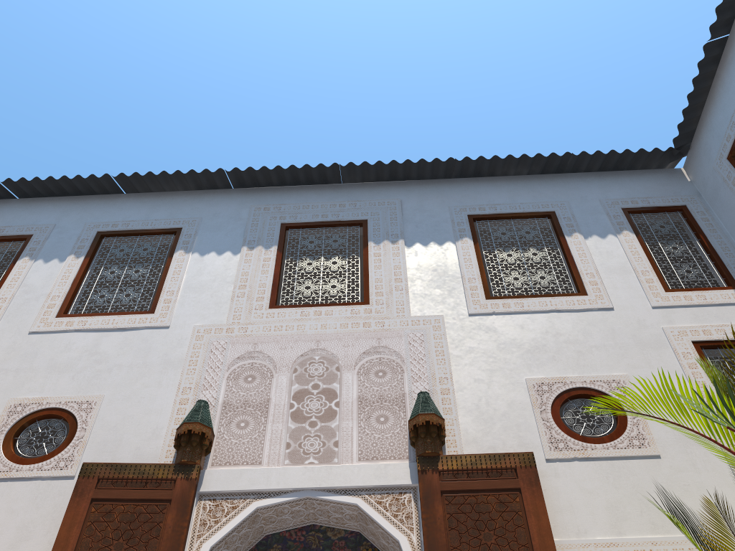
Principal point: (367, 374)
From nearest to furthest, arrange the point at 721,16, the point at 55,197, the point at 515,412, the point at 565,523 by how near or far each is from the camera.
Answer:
the point at 565,523 < the point at 515,412 < the point at 721,16 < the point at 55,197

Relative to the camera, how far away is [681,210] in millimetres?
4614

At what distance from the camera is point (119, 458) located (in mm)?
3271

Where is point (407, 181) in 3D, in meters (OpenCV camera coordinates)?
(0.32, -1.55, 5.03)

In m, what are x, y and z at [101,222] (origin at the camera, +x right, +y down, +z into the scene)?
(-2.03, -1.16, 4.80)

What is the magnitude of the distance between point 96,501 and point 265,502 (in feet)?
2.60

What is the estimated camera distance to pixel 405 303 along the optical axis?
4.00 metres

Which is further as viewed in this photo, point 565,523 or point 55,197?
point 55,197

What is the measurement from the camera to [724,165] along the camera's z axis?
14.4 ft

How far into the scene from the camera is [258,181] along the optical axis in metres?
5.09

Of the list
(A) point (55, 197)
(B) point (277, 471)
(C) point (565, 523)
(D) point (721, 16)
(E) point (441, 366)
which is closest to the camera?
(C) point (565, 523)

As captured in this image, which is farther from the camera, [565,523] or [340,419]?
[340,419]

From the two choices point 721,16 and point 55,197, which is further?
point 55,197

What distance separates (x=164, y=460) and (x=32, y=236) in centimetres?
255

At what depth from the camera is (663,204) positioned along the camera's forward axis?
4640 millimetres

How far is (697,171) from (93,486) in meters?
4.68

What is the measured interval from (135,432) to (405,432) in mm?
1454

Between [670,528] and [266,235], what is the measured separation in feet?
10.6

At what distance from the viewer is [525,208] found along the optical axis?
4679mm

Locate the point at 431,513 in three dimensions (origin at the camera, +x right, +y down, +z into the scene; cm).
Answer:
(30, 64, 289)

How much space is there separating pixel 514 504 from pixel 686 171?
3.50 metres

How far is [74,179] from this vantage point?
16.3ft

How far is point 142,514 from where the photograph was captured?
9.64ft
